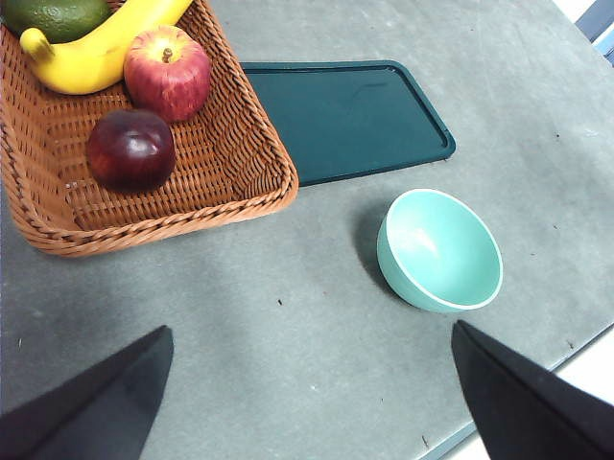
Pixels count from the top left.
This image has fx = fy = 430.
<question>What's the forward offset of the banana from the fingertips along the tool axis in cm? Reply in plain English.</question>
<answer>The approach depth from the fingertips to the banana is about 25.7cm.</answer>
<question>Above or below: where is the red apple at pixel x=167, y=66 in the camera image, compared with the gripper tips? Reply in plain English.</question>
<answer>The red apple at pixel x=167, y=66 appears above the gripper tips in the camera image.</answer>
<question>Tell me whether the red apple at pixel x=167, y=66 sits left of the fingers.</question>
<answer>yes</answer>
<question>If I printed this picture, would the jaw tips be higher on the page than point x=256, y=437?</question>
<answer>Yes.</answer>
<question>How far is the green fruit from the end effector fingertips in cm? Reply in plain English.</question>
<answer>Distance from the fingertips to the green fruit: 37.4cm.</answer>
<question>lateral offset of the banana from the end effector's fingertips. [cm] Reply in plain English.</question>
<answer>To be in line with the banana, the fingertips should slide 17.9cm to the left.</answer>
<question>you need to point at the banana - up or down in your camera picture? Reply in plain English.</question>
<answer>Pointing the TCP at the banana means moving it in the image up.</answer>
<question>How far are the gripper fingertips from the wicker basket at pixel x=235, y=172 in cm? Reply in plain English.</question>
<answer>Measured from the fingertips, the wicker basket is 28.6cm away.</answer>
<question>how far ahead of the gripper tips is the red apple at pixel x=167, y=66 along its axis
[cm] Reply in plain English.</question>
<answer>Moving straight along its axis, the tool tip reaches the level of the red apple at pixel x=167, y=66 after 26.4cm.</answer>
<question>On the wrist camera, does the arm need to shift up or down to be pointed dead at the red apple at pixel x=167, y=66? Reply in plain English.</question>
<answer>In my own camera frame, to point at the red apple at pixel x=167, y=66 I have to go up.</answer>
